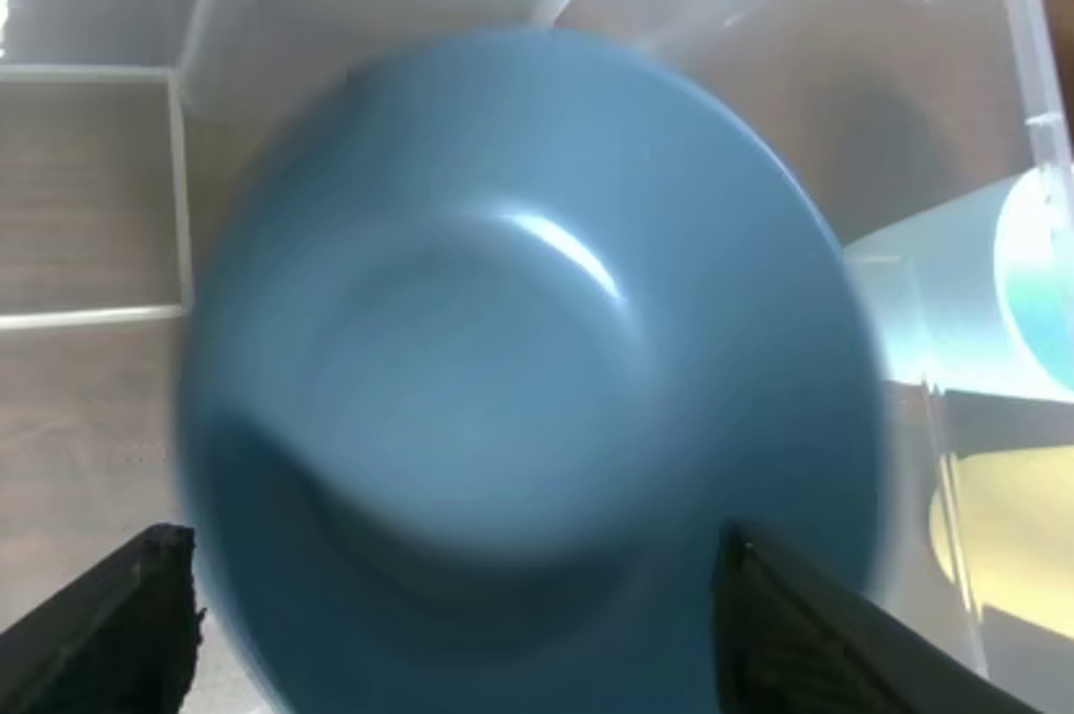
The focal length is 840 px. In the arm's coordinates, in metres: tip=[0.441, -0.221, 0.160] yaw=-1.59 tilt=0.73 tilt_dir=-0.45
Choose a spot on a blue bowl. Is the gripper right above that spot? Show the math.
Blue bowl: pixel (529, 355)
Spot straight below the gripper: (262, 496)
Error right in the image: about 0.082 m
Error up in the image: about 0.039 m
Image right, in the arm's axes = (cos(yaw), sin(yaw)) = (cos(-1.59), sin(-1.59)) = (-0.019, -1.000)
Image up, in the arm's axes = (-sin(yaw), cos(yaw)) = (1.000, -0.019)
Move = error right * image right + error up * image up = 0.082 * (-0.019, -1.000) + 0.039 * (1.000, -0.019) = (0.037, -0.083) m
Goal = tip + move = (0.441, -0.221) + (0.037, -0.083) = (0.478, -0.304) m
Distance to move = sqrt(0.037^2 + (-0.083)^2) = 0.091 m
Lined up (within 0.02 m)? 0.091 >= 0.02, so no
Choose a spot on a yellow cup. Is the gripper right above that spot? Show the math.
Yellow cup: pixel (1031, 500)
Spot straight below the gripper: (262, 496)
Error right in the image: about 0.265 m
Error up in the image: about -0.006 m
Image right, in the arm's axes = (cos(yaw), sin(yaw)) = (cos(-1.59), sin(-1.59)) = (-0.019, -1.000)
Image up, in the arm's axes = (-sin(yaw), cos(yaw)) = (1.000, -0.019)
Move = error right * image right + error up * image up = 0.265 * (-0.019, -1.000) + (-0.006) * (1.000, -0.019) = (-0.011, -0.265) m
Goal = tip + move = (0.441, -0.221) + (-0.011, -0.265) = (0.430, -0.486) m
Distance to move = sqrt((-0.011)^2 + (-0.265)^2) = 0.265 m
Lined up (within 0.02 m)? 0.265 >= 0.02, so no
